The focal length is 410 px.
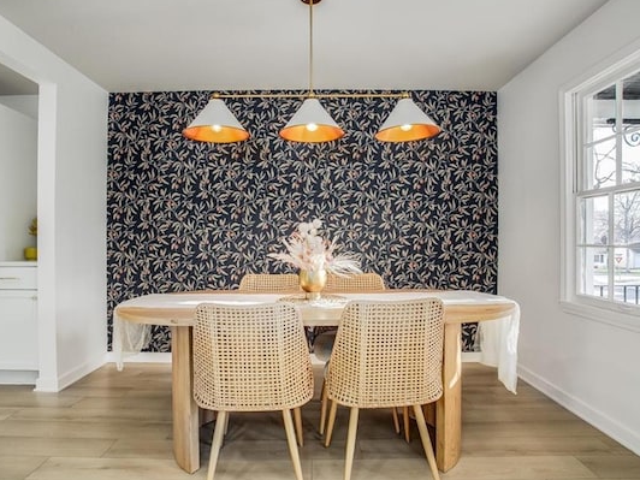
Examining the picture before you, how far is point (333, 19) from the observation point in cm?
262

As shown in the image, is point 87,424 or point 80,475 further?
point 87,424

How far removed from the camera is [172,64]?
326cm

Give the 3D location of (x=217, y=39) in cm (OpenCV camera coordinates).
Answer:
(-72, -141, 287)

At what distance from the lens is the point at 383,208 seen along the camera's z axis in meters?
3.85

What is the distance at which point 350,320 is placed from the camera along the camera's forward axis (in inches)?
68.8

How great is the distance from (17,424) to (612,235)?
3872mm

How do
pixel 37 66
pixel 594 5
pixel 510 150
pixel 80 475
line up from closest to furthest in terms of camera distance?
pixel 80 475 → pixel 594 5 → pixel 37 66 → pixel 510 150

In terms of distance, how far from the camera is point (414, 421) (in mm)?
2505

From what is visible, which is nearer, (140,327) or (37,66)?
(140,327)

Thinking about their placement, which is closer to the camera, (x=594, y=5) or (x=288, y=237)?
(x=594, y=5)

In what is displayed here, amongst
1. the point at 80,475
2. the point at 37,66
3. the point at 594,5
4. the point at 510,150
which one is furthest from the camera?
the point at 510,150

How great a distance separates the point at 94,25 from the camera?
2.70 m

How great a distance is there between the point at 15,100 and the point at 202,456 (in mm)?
3848

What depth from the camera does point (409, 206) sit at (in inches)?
152

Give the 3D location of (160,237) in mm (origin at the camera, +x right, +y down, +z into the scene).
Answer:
(-1506, -23, 3833)

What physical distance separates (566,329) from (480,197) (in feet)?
4.73

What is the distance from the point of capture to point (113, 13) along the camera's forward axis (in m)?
2.54

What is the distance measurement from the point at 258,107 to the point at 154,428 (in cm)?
281

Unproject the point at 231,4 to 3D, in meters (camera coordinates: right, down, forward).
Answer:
(-0.53, -1.42, 2.46)

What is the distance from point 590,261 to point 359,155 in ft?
6.65

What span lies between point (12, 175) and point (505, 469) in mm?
4181

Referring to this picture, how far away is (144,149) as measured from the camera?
3850mm
